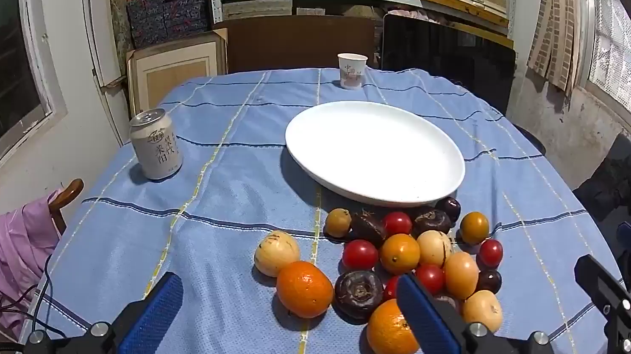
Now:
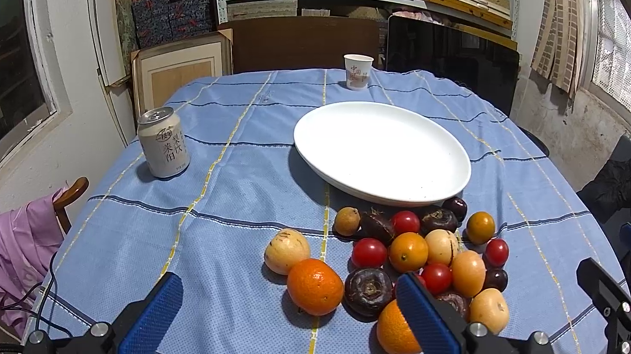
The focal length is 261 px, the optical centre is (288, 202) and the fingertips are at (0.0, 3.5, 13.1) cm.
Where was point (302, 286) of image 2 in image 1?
[291, 288]
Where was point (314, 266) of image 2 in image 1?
[303, 269]
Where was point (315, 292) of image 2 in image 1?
[304, 295]
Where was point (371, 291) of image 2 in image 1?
[361, 294]
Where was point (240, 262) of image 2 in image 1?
[231, 264]
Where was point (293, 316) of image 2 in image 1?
[282, 318]
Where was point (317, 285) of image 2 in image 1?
[306, 287]
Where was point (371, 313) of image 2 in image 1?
[362, 315]
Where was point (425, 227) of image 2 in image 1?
[417, 228]
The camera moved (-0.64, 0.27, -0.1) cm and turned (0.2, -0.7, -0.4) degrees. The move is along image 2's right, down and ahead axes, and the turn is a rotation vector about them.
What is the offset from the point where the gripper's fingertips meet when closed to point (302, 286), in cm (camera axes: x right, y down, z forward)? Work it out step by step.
In image 1: (291, 288)
Lens distortion: small
Without the rotation = (291, 288) rotated by (-0.2, 0.7, 0.4) degrees = (294, 289)
Shift in x = 294 − 302 = -8 px, too small to triangulate
Depth by eye ≈ 18.1 cm
Right of the camera ≈ 1.0 cm
Down from the camera ≈ 6.0 cm
Offset = (right, down, depth) − fingertips = (1.0, 6.0, 18.1) − (0.0, 3.5, 13.1) = (1.0, 2.5, 5.0) cm
Between the fingers? no
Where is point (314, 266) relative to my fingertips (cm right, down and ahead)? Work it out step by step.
In image 1: (303, 269)
Lens distortion: small
Without the rotation = (303, 269) rotated by (-0.2, 0.7, 0.4) degrees = (306, 270)
Shift in x = 306 − 314 = -8 px, too small to triangulate
Depth by eye ≈ 18.9 cm
Right of the camera = (x − centre x) × depth / focal length = (314 − 288) × 18.9 / 261 = 1.9 cm
Down from the camera = (y − centre y) × depth / focal length = (266 − 202) × 18.9 / 261 = 4.6 cm
Offset = (right, down, depth) − fingertips = (1.9, 4.6, 18.9) − (0.0, 3.5, 13.1) = (1.9, 1.1, 5.8) cm
Between the fingers? no
